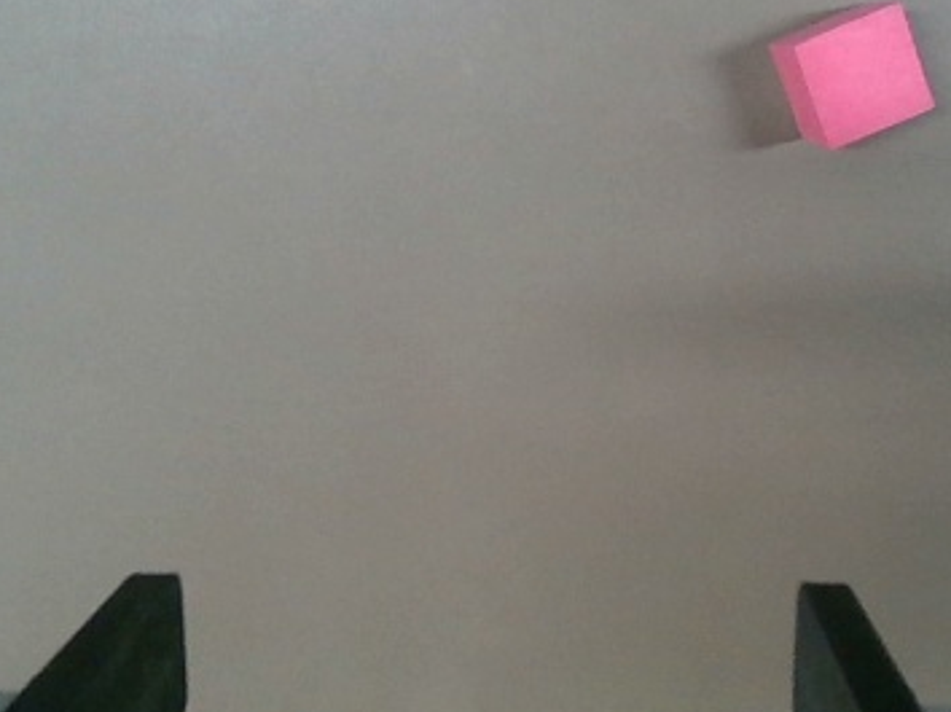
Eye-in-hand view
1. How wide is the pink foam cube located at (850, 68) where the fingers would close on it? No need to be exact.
7 centimeters
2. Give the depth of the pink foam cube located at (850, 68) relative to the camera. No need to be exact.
54 centimeters
